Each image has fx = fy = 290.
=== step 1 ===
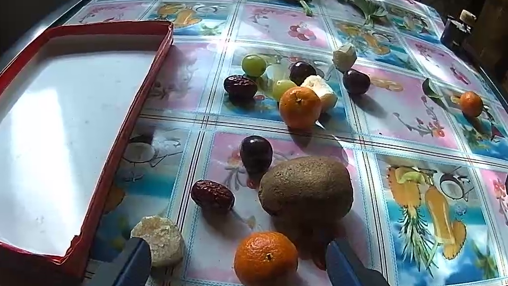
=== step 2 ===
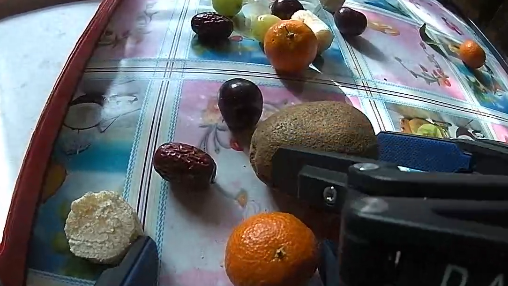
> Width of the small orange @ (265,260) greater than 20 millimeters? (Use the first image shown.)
yes
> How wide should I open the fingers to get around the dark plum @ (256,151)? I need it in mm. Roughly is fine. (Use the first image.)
23 millimeters
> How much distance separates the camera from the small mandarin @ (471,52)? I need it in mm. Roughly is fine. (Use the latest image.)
241 millimeters
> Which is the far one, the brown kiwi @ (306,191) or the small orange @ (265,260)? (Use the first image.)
the brown kiwi
